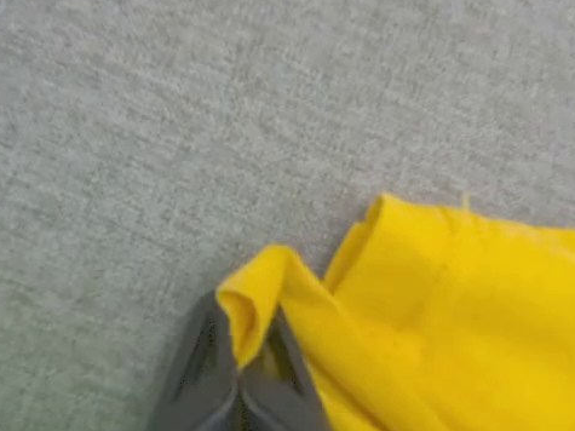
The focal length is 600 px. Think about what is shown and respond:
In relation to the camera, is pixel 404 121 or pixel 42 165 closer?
pixel 42 165

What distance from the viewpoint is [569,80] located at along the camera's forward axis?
13.2 cm

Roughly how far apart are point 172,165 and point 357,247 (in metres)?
0.035

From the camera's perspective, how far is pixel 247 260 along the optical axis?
0.330 feet

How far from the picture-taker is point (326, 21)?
11.7cm

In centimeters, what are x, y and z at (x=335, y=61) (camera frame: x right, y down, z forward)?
(0.9, -2.9, 11.6)

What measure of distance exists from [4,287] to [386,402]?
0.064 metres

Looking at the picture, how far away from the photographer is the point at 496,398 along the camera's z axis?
10.6 centimetres

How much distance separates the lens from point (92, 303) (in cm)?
9.1

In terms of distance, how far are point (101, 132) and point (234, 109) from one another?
0.024 metres

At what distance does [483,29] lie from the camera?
0.129m

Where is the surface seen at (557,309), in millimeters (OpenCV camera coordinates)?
(48, 17, 110)

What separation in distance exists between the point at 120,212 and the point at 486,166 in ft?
0.230

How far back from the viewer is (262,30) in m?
0.113

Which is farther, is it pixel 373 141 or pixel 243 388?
pixel 373 141

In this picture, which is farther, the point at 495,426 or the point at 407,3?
the point at 407,3

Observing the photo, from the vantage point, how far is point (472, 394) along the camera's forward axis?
0.105 meters

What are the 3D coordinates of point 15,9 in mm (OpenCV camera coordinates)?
(-47, -36, 100)

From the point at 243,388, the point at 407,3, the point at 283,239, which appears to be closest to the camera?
the point at 243,388

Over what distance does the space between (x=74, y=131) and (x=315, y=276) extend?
0.158 ft

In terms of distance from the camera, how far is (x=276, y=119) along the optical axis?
0.357ft

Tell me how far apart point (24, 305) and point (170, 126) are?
0.039m

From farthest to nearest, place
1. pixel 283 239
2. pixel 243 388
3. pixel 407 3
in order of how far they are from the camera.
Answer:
pixel 407 3, pixel 283 239, pixel 243 388
